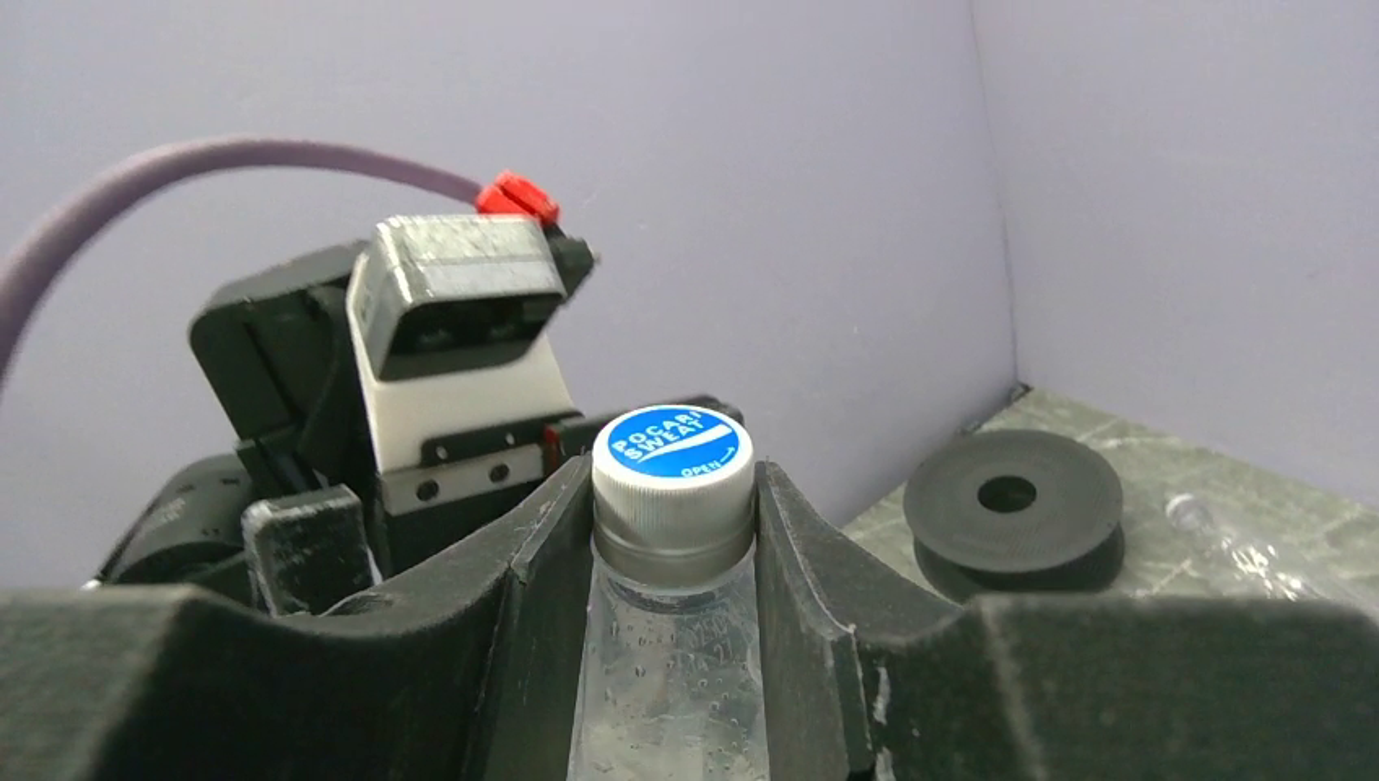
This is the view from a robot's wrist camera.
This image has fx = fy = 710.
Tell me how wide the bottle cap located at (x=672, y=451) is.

The estimated width of the bottle cap located at (x=672, y=451) is 2.8 cm.

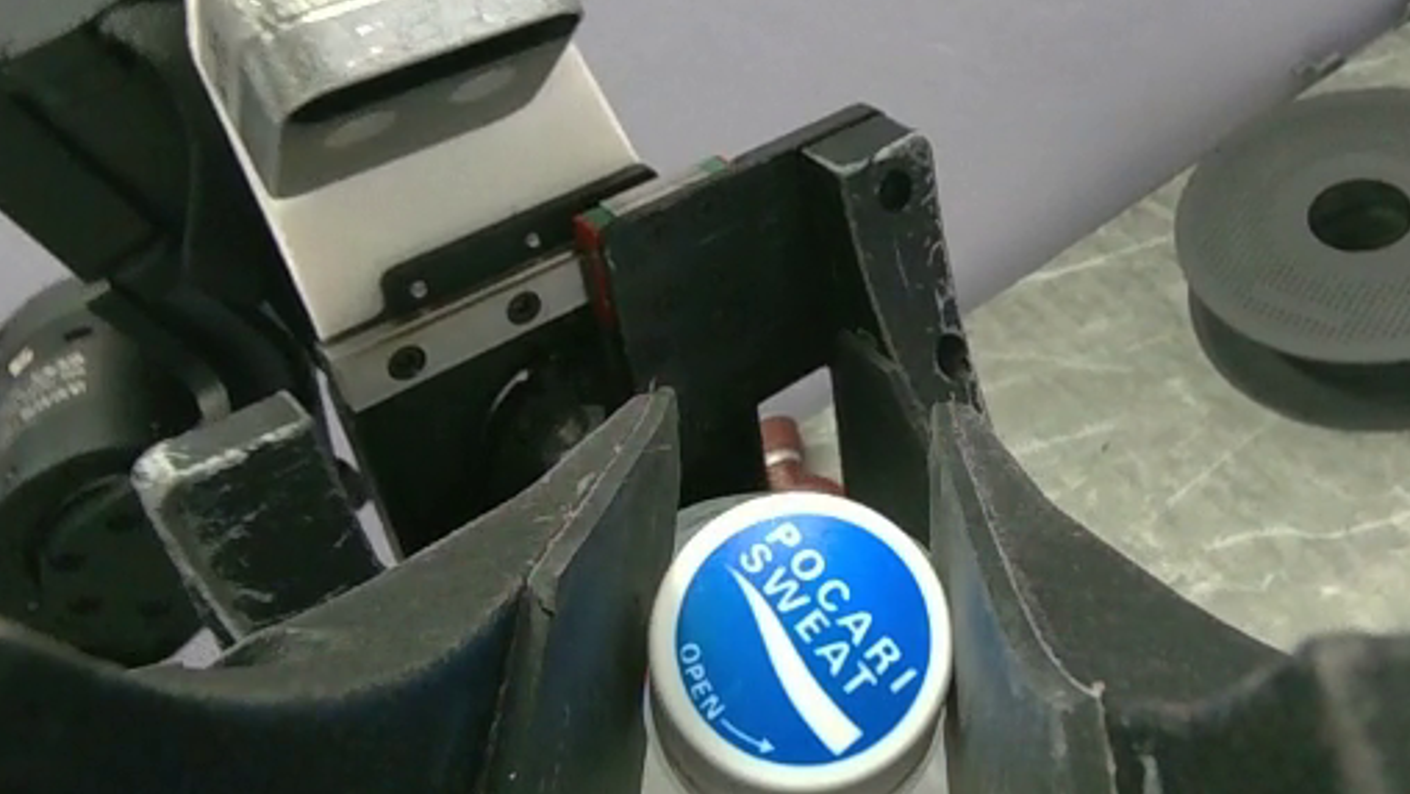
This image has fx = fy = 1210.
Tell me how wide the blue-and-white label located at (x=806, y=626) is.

The estimated width of the blue-and-white label located at (x=806, y=626) is 2.5 cm.

